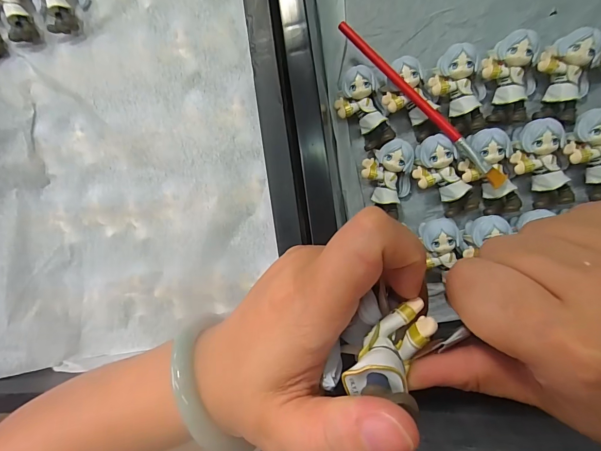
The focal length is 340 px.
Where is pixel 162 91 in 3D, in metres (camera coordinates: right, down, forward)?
(-0.112, -0.109, 0.275)

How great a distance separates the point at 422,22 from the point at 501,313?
25.5cm

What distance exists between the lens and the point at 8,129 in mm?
289

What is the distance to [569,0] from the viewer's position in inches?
9.84

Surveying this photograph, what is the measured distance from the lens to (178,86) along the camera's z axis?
0.903 feet

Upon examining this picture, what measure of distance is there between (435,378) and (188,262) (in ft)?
0.71

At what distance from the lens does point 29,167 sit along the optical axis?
299 millimetres

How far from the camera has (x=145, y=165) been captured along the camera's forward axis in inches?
11.17

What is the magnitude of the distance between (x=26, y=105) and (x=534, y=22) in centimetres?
42.5

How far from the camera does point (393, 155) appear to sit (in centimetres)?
25.5

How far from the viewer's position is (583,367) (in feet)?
0.28

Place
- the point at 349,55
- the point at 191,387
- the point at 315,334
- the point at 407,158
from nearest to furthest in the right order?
the point at 315,334 → the point at 191,387 → the point at 407,158 → the point at 349,55

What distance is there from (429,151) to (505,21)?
11.7cm

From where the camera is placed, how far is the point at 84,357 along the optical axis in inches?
11.35

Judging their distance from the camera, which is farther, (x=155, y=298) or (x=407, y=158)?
(x=155, y=298)

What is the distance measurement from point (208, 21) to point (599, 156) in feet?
0.99

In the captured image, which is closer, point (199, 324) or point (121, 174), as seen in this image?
point (199, 324)

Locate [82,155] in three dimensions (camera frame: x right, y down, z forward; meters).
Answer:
(-0.192, -0.062, 0.298)

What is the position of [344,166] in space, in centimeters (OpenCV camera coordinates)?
(3.5, -4.7, 26.9)

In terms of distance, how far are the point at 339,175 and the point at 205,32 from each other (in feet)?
0.51

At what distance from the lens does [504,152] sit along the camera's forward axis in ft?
0.80

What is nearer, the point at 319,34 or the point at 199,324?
the point at 199,324

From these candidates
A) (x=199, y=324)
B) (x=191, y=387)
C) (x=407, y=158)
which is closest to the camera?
(x=191, y=387)
